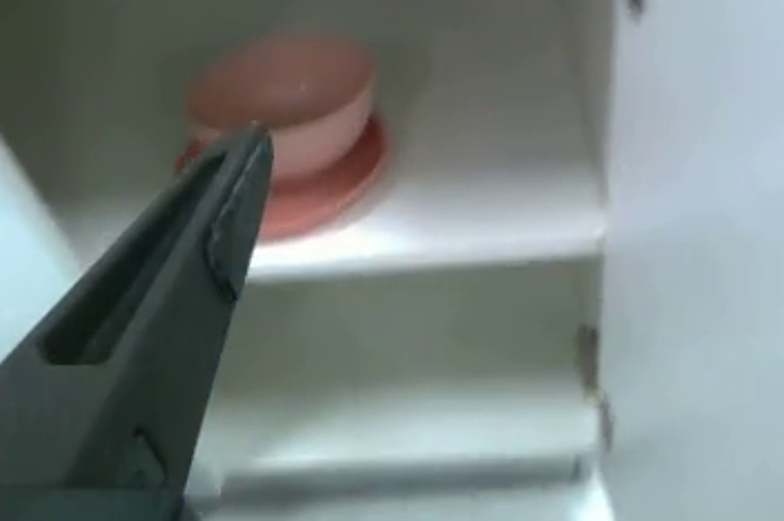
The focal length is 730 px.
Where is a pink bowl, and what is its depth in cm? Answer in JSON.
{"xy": [295, 83], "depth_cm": 58.8}
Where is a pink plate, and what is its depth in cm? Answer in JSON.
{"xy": [310, 199], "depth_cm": 52.0}
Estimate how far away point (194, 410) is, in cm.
9.2
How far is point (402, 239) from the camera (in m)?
0.507
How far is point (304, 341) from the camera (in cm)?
77.0
